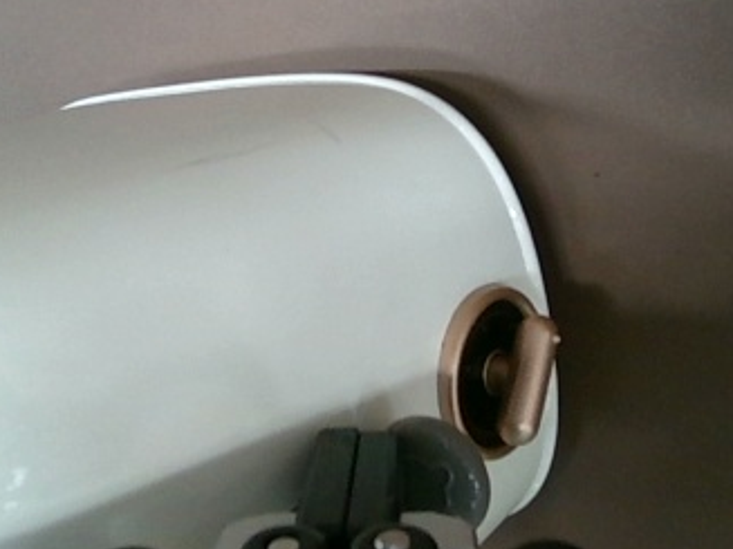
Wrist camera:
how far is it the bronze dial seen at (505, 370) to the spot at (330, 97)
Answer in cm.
About 7.7cm.
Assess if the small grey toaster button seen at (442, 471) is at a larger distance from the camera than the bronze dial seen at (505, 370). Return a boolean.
False
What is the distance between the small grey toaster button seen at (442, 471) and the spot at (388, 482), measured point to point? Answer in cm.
About 2.2cm, straight-line.
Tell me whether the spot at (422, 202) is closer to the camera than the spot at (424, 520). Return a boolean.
False
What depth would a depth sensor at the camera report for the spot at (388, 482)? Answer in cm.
I'd estimate 13.7cm.
